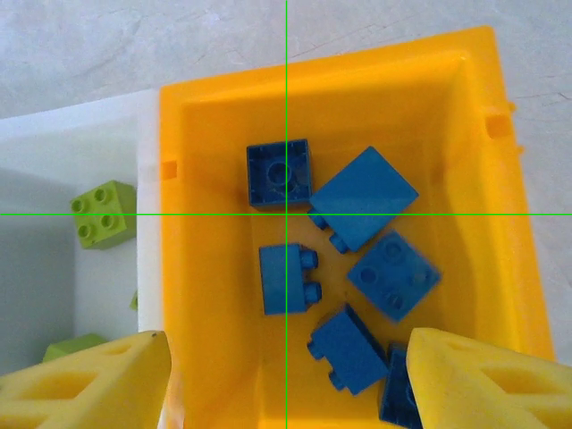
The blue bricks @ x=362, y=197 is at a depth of 0.158 meters.
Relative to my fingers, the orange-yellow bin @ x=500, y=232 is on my right.
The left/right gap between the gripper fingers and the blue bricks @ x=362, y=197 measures 0.034 meters right.
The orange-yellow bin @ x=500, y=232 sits 0.106 meters from the camera.
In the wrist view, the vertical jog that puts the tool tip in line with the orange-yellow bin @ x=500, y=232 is 0.021 meters up.
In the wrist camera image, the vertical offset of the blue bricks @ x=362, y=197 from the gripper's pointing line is 0.010 meters up.
